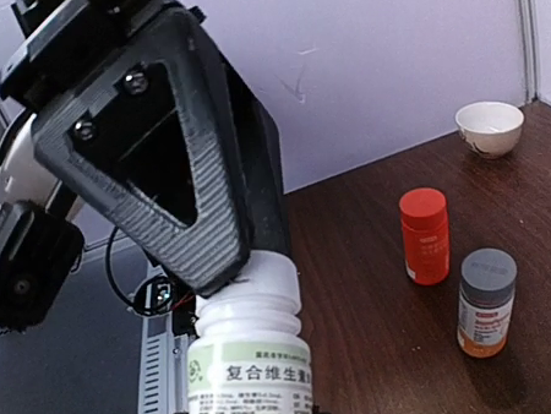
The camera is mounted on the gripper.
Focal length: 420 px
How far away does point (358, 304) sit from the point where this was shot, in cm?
The camera is 48.2 centimetres from point (358, 304).
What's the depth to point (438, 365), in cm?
I'd estimate 38.1 centimetres.
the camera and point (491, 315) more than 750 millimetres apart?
no
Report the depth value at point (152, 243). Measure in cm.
That's 9.9 centimetres.
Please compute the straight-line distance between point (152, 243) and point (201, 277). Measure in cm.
Around 1.6 centimetres.
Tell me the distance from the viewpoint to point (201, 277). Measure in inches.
Its depth is about 3.6 inches.
